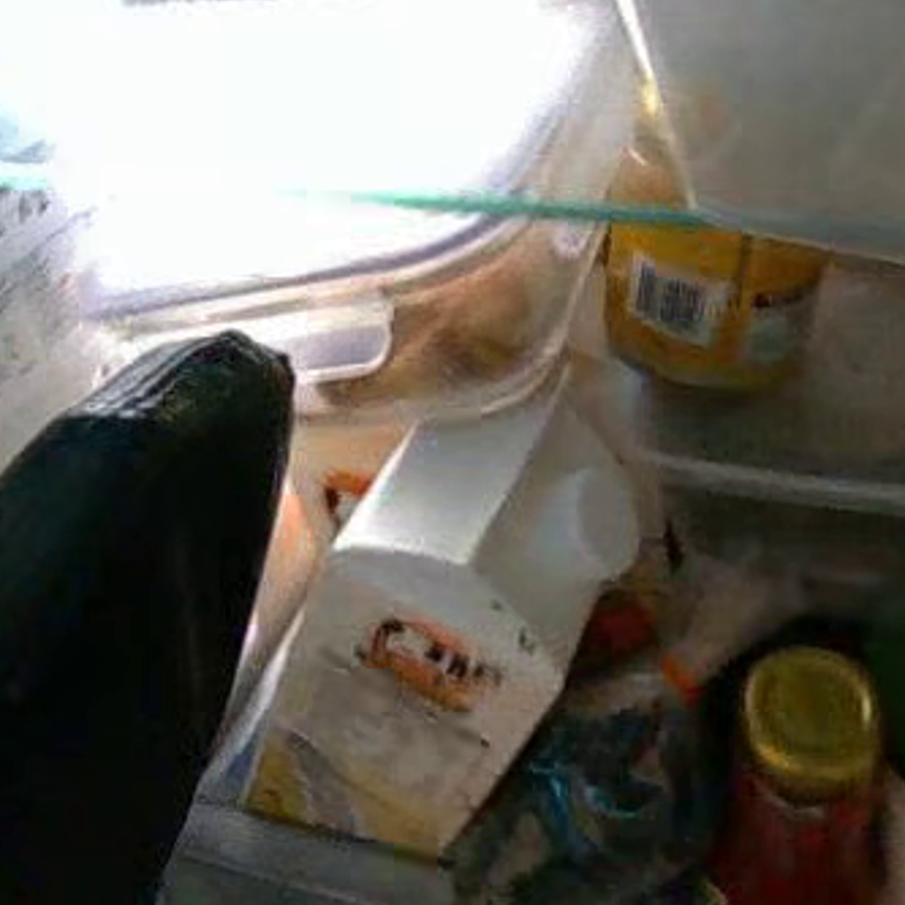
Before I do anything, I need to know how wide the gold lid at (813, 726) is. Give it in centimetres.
3.4 centimeters.
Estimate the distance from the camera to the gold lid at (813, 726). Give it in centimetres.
27.2 centimeters.
